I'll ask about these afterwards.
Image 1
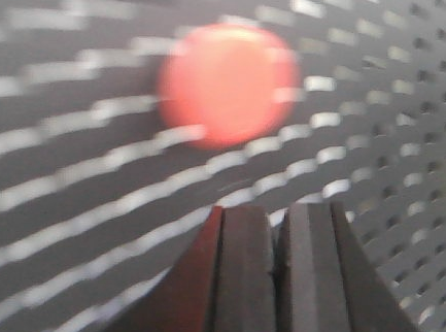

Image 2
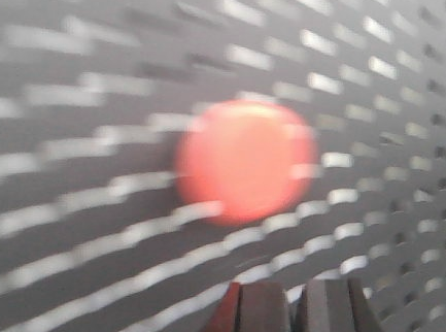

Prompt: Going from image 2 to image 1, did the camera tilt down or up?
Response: Down

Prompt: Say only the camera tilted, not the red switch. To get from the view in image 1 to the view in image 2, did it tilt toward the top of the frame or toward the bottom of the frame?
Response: Toward the top of the frame

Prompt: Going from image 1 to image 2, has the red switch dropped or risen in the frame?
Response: Dropped

